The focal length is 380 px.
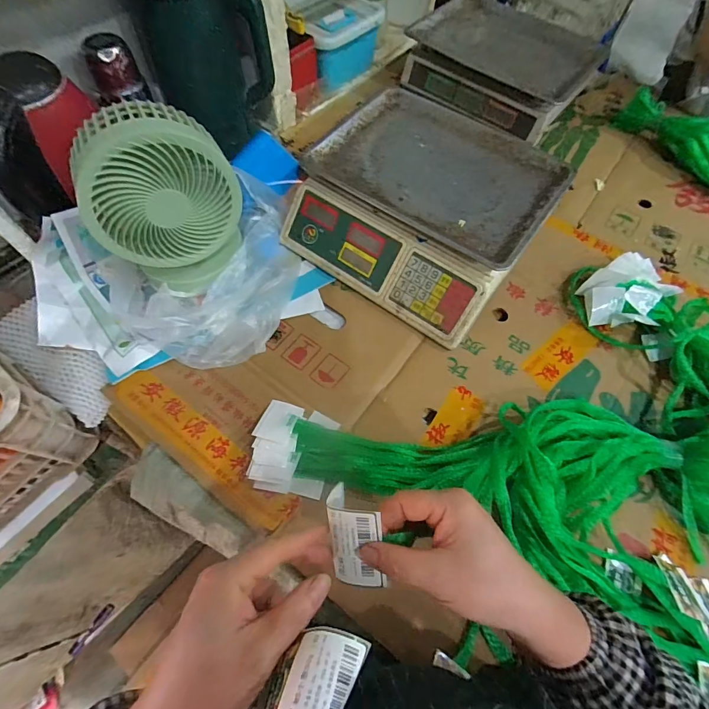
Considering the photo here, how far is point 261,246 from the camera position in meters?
0.597

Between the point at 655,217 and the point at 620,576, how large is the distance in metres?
0.600

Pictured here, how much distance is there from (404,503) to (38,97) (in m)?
0.627

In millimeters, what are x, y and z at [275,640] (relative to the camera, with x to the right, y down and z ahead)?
(-46, 167, 225)

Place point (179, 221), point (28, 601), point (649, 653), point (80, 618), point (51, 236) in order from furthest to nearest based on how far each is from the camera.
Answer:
point (80, 618) > point (28, 601) > point (51, 236) > point (179, 221) > point (649, 653)

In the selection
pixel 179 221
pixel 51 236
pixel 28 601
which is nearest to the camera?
pixel 179 221

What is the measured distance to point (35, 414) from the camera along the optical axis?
0.424 m

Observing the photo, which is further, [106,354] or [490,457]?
[106,354]

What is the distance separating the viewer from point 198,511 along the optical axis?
1.455 ft

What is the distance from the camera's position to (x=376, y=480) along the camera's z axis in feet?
1.478

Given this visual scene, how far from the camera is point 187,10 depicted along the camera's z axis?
0.557 meters

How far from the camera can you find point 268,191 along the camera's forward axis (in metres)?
0.628

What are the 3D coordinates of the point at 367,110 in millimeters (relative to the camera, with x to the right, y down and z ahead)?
(20, -389, 612)

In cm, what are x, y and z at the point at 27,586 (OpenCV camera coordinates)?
(-53.5, 38.0, 62.8)

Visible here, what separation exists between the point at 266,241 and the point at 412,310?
0.840 ft

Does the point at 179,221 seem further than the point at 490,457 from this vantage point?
Yes

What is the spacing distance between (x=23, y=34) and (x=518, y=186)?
2.321ft

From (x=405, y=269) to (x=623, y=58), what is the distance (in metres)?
1.528

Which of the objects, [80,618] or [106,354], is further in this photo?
[80,618]

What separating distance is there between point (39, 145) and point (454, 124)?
0.576 metres

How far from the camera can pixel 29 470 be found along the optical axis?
1.502 feet

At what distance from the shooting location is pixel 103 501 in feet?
2.196

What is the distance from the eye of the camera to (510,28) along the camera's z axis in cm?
76.8
